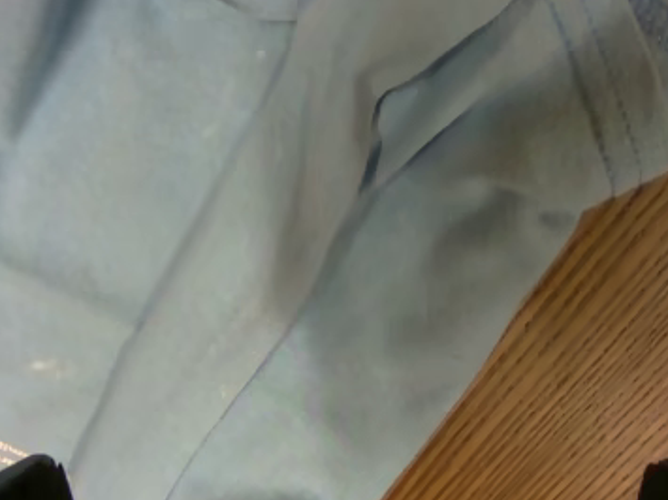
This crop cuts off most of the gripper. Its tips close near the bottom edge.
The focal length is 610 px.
How far off is the cloth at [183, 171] from the hand's fingertips (inches)? A rough figure will do.
Answer: 5 inches
